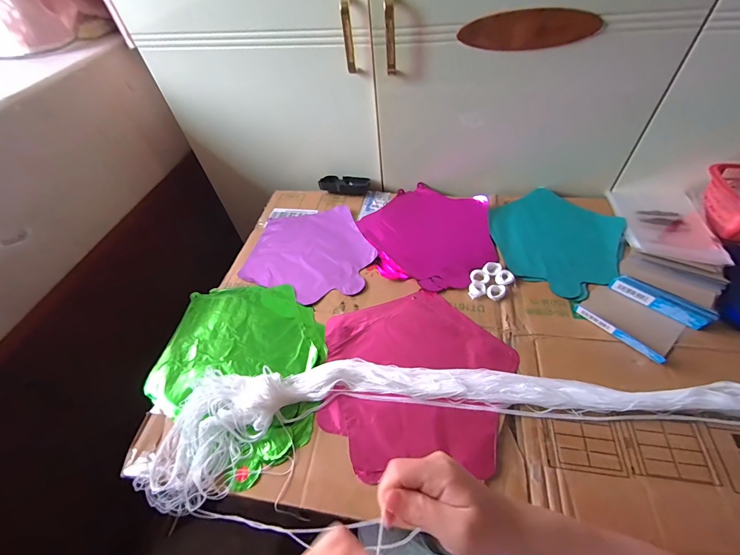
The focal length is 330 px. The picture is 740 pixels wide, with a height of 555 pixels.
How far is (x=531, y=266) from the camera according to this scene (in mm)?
568

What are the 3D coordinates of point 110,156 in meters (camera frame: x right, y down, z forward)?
(-0.603, -0.280, 0.778)

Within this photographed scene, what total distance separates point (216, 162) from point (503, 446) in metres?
0.852

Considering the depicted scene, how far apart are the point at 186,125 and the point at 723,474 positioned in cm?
107.7

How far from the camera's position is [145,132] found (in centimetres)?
84.4

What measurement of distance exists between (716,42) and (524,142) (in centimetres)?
42.8

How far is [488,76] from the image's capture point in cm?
57.9

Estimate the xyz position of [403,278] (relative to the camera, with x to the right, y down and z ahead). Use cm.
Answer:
(5.6, 0.1, 56.1)

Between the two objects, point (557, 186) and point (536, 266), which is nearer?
point (536, 266)

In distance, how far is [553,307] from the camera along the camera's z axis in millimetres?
508

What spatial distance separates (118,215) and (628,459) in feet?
3.536

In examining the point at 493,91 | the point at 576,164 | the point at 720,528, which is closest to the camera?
the point at 720,528

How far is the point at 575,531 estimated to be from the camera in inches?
10.07

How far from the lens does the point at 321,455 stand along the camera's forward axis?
1.319 feet

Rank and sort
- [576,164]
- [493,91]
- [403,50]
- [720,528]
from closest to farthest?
[720,528] → [403,50] → [493,91] → [576,164]

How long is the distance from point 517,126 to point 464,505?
65.2 centimetres

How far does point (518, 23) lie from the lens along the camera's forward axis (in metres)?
0.499

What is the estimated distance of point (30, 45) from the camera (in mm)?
735

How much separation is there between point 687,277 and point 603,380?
25.5 centimetres

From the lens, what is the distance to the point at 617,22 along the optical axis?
48.8 cm

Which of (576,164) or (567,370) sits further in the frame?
(576,164)

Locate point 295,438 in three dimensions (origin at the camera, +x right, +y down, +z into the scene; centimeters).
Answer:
(-9.3, 20.1, 41.6)

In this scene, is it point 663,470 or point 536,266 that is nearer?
point 663,470
